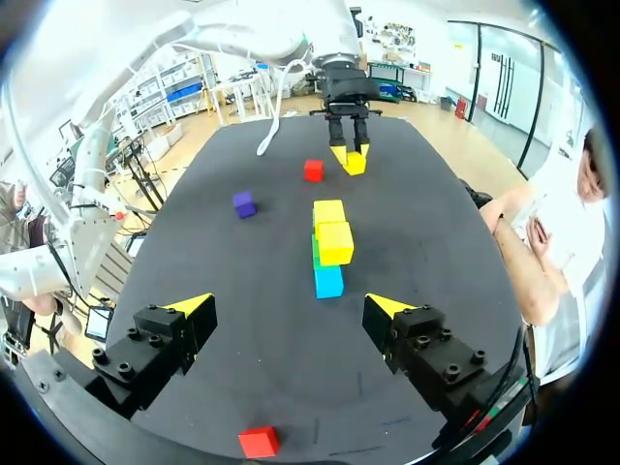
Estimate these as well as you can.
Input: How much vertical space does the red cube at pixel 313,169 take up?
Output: 1.1 in
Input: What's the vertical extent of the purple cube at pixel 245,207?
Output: 1.1 in
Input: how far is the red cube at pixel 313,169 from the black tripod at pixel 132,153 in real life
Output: 57.3 in
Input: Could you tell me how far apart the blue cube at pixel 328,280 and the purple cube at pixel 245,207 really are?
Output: 7.2 in
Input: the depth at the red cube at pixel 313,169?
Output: 14.4 in
